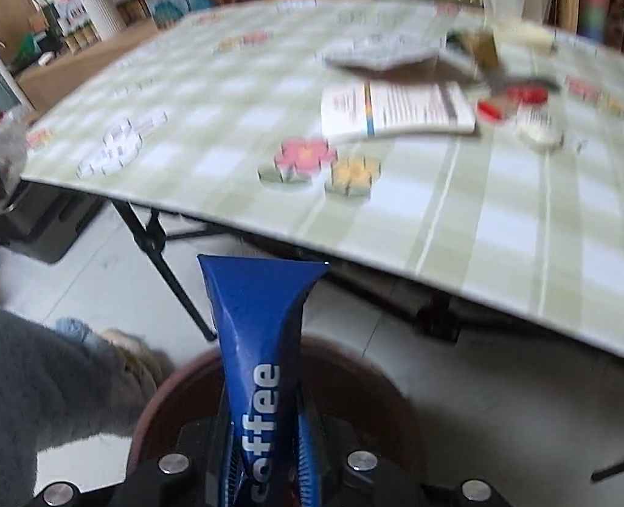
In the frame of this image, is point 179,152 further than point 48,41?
No

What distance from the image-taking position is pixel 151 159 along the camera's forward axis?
28.6 centimetres

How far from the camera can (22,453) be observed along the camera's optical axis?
0.212m

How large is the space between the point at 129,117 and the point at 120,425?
17.18 inches

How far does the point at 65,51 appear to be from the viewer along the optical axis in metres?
1.152

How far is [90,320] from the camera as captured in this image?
2.663 ft

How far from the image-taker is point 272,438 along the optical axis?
3.36 inches

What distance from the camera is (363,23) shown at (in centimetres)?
44.2

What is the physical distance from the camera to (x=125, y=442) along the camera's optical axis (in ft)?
2.021

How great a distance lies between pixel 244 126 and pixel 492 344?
0.602 meters

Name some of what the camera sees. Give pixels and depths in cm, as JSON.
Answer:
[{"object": "flattened blue paper coffee bag", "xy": [258, 397], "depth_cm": 8.9}, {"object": "brown bin", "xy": [386, 397], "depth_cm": 29.3}, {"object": "checked counter", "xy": [477, 185], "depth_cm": 21.2}]

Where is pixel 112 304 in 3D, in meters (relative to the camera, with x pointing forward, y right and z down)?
(0.835, -0.496, 0.118)

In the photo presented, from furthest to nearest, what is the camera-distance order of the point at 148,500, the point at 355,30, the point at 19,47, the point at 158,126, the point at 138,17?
the point at 19,47 > the point at 138,17 > the point at 355,30 > the point at 158,126 > the point at 148,500

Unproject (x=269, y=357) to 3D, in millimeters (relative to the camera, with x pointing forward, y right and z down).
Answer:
(94, -11, 27)

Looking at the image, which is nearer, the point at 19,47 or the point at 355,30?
the point at 355,30

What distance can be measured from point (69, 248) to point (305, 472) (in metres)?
1.206

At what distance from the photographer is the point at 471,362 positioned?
0.631 meters

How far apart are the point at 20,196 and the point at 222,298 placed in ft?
3.515
